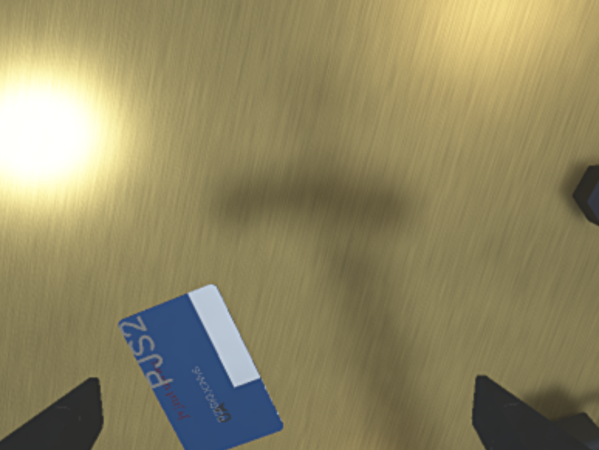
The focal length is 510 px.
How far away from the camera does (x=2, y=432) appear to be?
0.897 feet

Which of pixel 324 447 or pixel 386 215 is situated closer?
pixel 386 215

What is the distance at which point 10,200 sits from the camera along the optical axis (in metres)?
0.242

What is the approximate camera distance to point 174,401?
26.4cm

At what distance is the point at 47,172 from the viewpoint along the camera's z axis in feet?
0.780

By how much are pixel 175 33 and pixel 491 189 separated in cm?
15.6

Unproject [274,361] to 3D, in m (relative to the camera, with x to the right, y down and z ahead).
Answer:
(-0.012, 0.068, 0.258)

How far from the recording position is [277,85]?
0.736 ft

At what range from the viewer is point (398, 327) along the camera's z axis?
0.251m

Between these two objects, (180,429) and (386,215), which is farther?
(180,429)

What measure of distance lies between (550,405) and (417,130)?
0.154 meters

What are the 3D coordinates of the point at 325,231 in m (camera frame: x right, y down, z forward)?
(0.012, 0.003, 0.240)

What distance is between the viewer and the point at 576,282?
9.54 inches

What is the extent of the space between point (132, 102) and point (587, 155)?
204mm

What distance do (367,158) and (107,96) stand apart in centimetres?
12.0

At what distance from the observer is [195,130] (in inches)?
9.08

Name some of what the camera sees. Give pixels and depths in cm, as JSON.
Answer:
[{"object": "card", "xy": [201, 373], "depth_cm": 26.0}]
